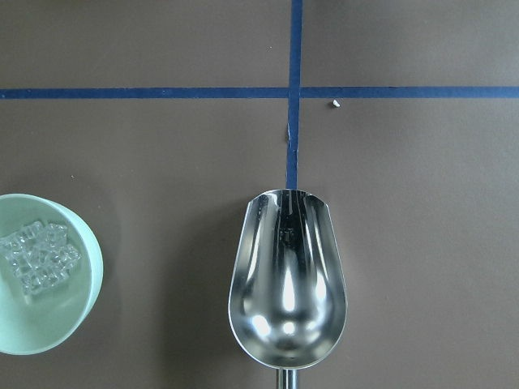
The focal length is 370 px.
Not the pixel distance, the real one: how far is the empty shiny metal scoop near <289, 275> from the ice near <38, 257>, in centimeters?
That's roughly 24.1 cm.
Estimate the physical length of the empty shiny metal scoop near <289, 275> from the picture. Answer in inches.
My estimate is 5.9 in.
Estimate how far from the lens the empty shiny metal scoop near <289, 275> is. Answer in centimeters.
32.3 cm, roughly.
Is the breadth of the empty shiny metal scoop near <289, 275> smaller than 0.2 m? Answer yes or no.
Yes.
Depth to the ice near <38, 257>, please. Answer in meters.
Estimated at 0.359 m.
